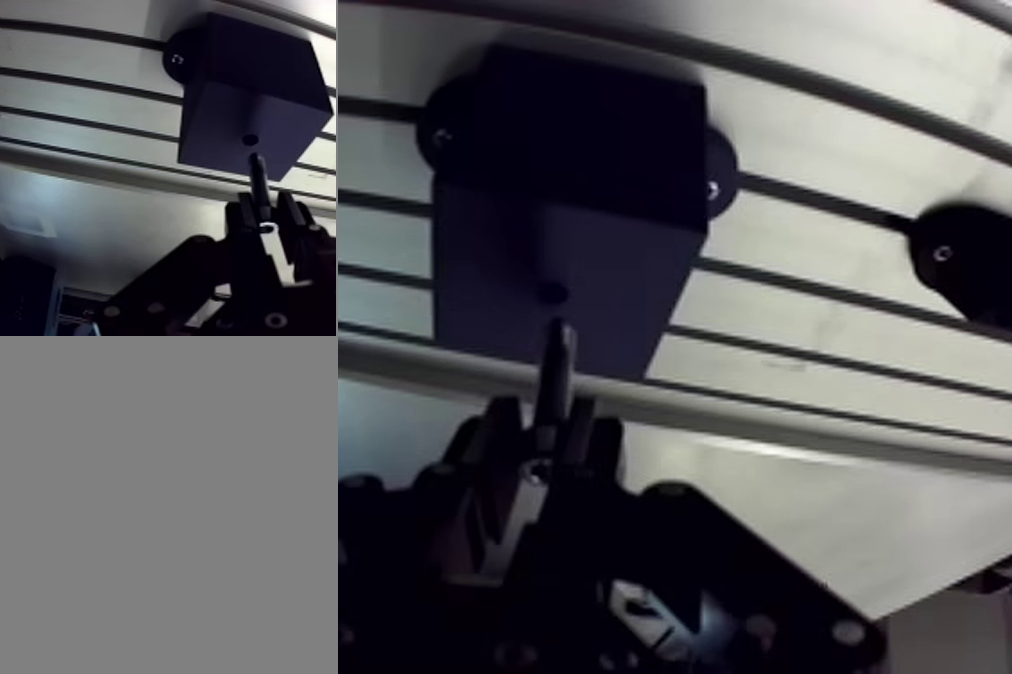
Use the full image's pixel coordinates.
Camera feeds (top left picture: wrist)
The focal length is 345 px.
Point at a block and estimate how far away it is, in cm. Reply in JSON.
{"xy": [251, 84], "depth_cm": 17.5}
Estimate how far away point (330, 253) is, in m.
0.111
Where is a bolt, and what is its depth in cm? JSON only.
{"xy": [258, 176], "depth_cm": 18.7}
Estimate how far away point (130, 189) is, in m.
0.369
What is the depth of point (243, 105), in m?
0.180
